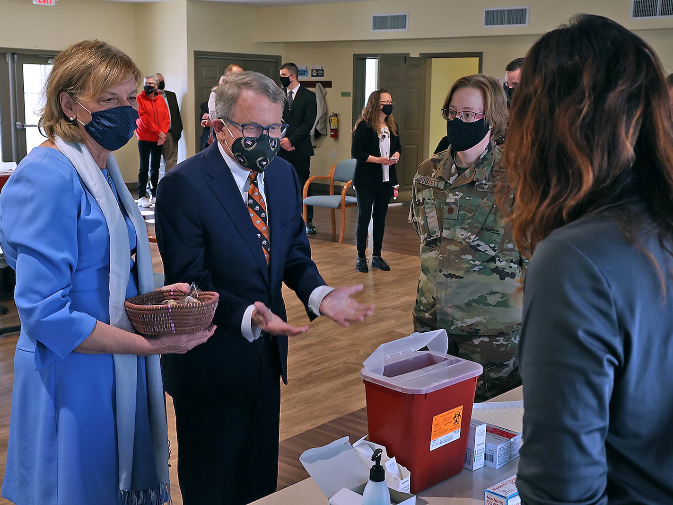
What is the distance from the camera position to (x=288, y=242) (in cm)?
209

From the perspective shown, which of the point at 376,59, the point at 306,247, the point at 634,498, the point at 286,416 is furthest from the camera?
the point at 376,59

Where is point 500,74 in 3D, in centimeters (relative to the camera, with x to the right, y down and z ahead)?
(228, -248, 962)

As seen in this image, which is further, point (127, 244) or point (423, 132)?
point (423, 132)

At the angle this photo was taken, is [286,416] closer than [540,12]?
Yes

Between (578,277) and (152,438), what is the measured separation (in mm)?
1379

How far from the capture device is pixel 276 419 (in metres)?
2.09

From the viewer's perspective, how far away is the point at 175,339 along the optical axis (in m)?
1.70

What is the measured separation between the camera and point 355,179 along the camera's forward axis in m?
6.64

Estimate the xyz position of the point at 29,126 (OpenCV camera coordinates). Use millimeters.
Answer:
(-4891, -2009, 11022)

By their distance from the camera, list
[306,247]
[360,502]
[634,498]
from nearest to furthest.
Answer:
[634,498] < [360,502] < [306,247]

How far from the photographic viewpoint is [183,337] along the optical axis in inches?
67.0

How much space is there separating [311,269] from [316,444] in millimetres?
1327

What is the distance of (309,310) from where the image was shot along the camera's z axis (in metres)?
2.08

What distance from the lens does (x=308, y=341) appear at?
15.5 ft

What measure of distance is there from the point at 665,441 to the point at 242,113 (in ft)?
4.73

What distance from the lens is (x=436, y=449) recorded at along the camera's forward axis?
1.57 metres

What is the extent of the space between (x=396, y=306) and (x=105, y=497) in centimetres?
391

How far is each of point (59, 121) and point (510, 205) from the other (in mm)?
1332

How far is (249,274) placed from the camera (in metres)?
1.96

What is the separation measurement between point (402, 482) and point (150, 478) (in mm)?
713

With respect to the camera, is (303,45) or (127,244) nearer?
(127,244)

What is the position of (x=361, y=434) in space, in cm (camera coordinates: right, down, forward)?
(12, 84, 320)
